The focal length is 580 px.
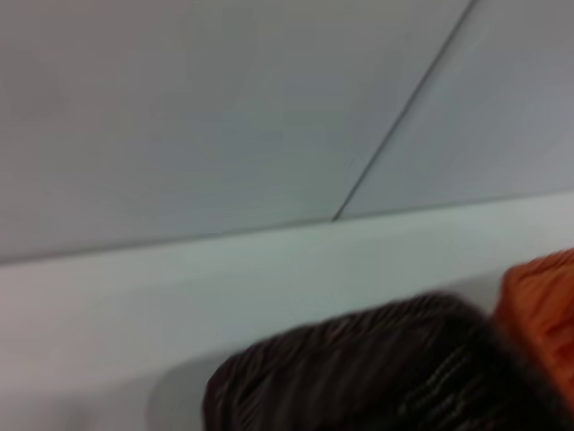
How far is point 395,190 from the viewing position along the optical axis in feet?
1.776

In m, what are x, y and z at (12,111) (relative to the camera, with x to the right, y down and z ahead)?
(-0.143, -0.054, 0.302)

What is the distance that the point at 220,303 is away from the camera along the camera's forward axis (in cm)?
44.8

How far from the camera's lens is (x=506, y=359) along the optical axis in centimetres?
39.6

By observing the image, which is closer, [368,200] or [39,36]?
[39,36]

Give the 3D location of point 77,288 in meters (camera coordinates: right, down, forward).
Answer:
(-0.150, 0.053, 0.415)

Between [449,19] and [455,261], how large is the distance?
26.6cm

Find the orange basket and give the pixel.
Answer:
(548, 303)

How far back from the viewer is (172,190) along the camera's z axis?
1.335ft

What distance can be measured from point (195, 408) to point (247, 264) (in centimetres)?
13.4

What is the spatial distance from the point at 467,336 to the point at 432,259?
6.51 inches

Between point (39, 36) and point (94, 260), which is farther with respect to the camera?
point (94, 260)

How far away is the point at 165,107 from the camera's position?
34.1 centimetres

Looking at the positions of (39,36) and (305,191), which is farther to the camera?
(305,191)

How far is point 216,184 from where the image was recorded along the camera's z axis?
0.421m

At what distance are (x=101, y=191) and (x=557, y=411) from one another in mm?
326

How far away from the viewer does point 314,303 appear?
48.0 centimetres

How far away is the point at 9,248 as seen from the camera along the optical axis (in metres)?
0.392
